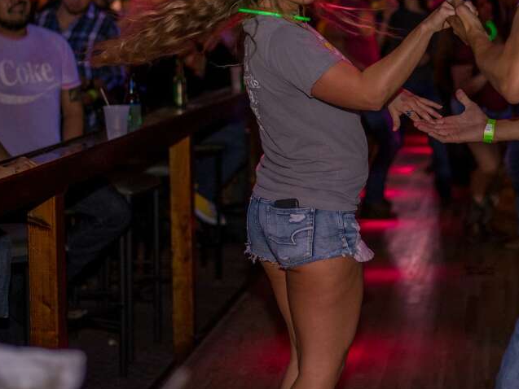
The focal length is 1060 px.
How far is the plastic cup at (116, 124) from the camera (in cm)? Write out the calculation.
Edges: (112, 104), (112, 139)
Physical size ≈ 13.7 cm
Size in pixels = 139 - 104 = 35 px
Distance from the camera = focal length · physical size / size in pixels = 1060 · 13.7 / 35 = 414.9 cm
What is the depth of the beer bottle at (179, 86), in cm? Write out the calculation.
Edges: (179, 59), (180, 107)
Physical size ≈ 24.2 cm
Size in pixels = √((180 - 179)² + (107 - 59)²) = 48 px
Distance from the camera = focal length · physical size / size in pixels = 1060 · 24.2 / 48 = 534.4 cm
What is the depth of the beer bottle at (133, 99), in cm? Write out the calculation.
Edges: (131, 74), (135, 129)
Physical size ≈ 23.1 cm
Size in pixels = √((135 - 131)² + (129 - 74)²) = 55 px
Distance from the camera = focal length · physical size / size in pixels = 1060 · 23.1 / 55 = 445.2 cm
